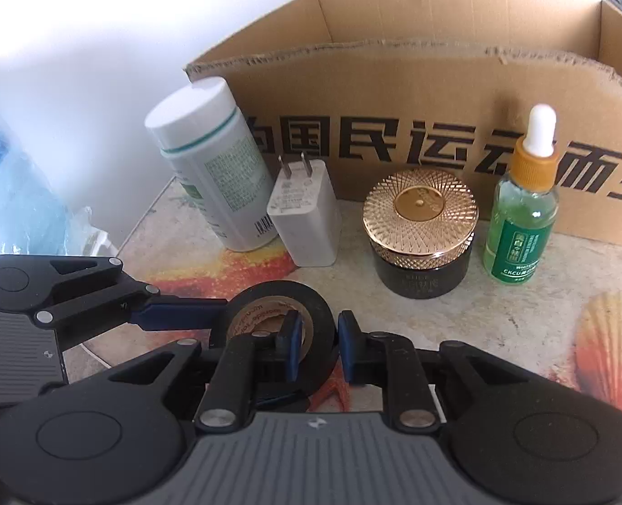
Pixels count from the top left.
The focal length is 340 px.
Operator: The box located at <403, 94> farther than the spot at <502, 464> by? Use a full sentence.
Robot: The extra depth of the box located at <403, 94> over the spot at <502, 464> is 10.6 cm.
Operator: Answer this for the image: the table located at <539, 316> closer to the camera than the spot at <71, 124>? Yes or no?
Robot: Yes.
Operator: Determine whether the spot at <557, 247> is positioned at a distance of less than 7.9 cm from the camera. Yes or no?
Robot: No.
Operator: Measure the tape roll located at <313, 325> to the spot at <71, 124>, straight line. Use a full sentence.
Robot: The tape roll located at <313, 325> and the spot at <71, 124> sit about 80.8 cm from each other.
Operator: i need the depth for the tape roll located at <313, 325>
Use a full sentence.
Robot: From the lens, the tape roll located at <313, 325> is about 14.6 cm away.
Operator: Which has the lower depth value, the spot at <53, 155> or the spot at <369, 504>? Use a full sentence.
Robot: Of the spot at <53, 155> and the spot at <369, 504>, the one in front from the camera's view is the spot at <369, 504>.
Operator: Is it more than 20 cm from the camera to the spot at <544, 240>? Yes or no?
Robot: No.
Operator: How far away does the spot at <93, 320> sit from the point where this was shot? Tell me briefly.
Robot: The depth at the spot at <93, 320> is 11.9 cm.
